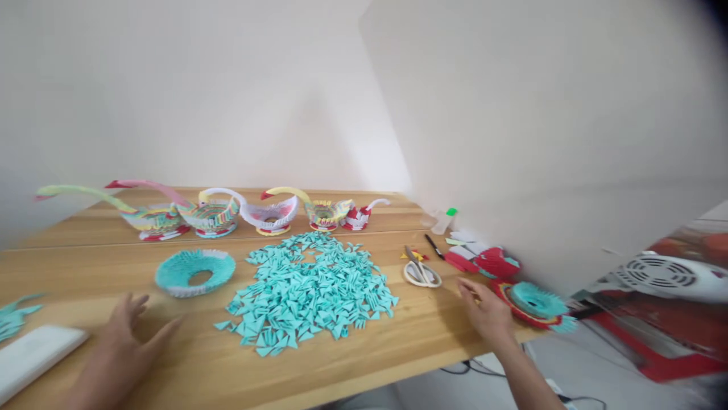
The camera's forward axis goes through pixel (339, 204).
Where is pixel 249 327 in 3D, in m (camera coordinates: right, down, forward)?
(-0.155, 0.281, 0.306)

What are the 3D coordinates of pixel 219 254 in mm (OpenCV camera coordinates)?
(-267, 147, 395)

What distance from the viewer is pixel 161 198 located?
1.427 ft

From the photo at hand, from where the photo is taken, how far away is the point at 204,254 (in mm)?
387

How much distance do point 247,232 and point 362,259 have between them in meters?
0.36

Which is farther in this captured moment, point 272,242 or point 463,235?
point 463,235

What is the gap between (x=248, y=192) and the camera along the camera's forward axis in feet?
2.67

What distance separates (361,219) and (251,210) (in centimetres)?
34.2

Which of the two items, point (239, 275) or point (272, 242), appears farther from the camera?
point (272, 242)

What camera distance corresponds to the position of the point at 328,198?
67.7cm

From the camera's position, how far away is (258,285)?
37.5 cm

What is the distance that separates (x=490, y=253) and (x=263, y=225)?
63.2 centimetres

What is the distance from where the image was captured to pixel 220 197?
1.811ft

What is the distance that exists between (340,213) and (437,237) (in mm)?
385

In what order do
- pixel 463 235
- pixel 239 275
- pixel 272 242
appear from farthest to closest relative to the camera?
pixel 463 235 > pixel 272 242 > pixel 239 275

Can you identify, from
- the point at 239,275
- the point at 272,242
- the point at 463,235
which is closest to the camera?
the point at 239,275

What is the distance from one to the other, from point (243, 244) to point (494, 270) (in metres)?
0.68

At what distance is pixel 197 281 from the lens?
402 millimetres

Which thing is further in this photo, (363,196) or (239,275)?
(363,196)

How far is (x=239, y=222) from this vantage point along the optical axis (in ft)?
1.88

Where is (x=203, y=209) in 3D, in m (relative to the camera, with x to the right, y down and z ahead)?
(-0.396, 0.020, 0.517)

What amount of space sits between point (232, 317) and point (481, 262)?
627 millimetres

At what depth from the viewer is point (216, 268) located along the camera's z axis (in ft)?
1.29
